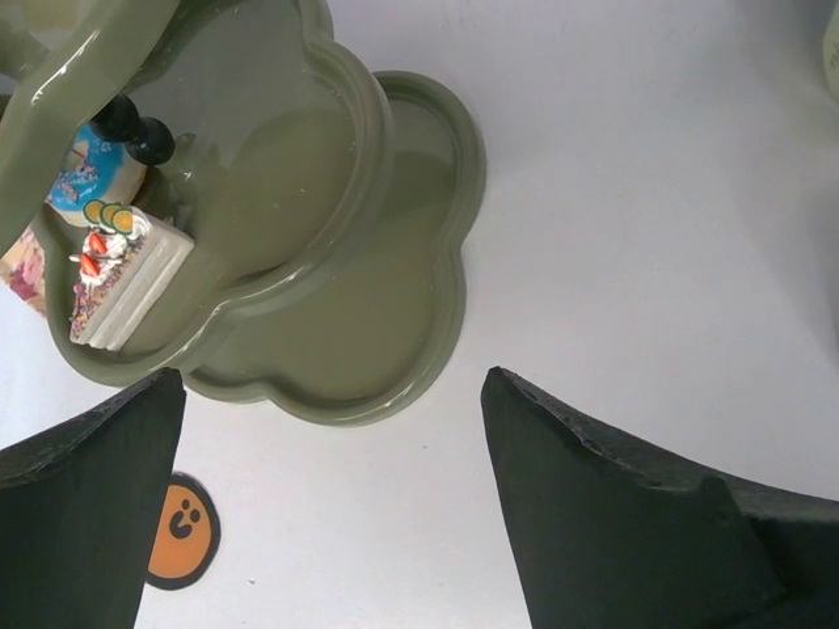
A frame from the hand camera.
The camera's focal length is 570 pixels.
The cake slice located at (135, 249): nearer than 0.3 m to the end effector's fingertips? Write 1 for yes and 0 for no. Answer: 1
